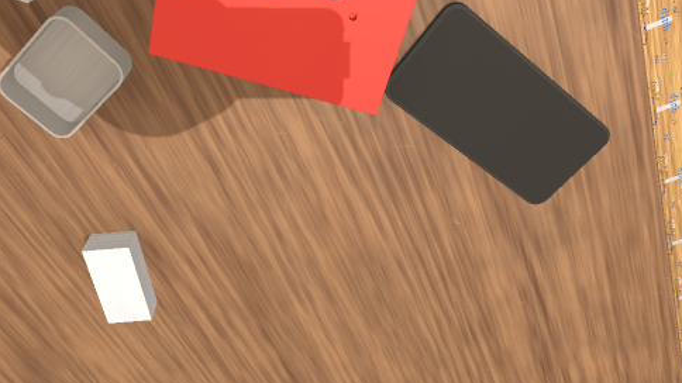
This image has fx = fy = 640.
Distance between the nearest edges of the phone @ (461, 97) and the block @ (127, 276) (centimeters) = 21.1
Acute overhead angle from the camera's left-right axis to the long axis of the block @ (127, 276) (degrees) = 86
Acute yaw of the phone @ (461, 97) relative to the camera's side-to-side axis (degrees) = 37
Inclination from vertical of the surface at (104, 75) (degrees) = 90
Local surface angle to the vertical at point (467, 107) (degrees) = 90
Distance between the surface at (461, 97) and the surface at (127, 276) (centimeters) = 27.1
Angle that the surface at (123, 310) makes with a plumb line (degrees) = 90
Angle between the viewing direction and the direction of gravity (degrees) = 29
